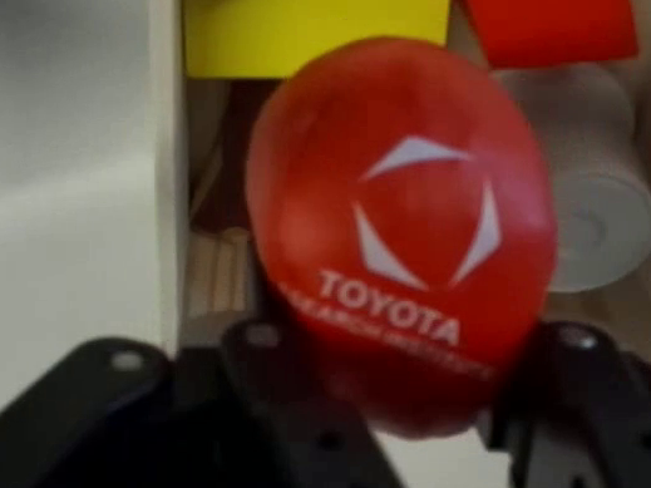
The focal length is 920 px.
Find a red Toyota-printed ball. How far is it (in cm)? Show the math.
Location: (402, 211)
Edge pixels: (320, 58), (500, 386)
Span in pixels = sqrt((500 - 320)^2 + (386 - 58)^2) = 374 px
True span ≈ 5.5 cm
Depth = focal length * true span / span in pixels = 920 * 5.5 / 374 = 13.5 cm
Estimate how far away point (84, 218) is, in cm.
28.2
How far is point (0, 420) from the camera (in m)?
0.108
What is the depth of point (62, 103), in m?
0.259
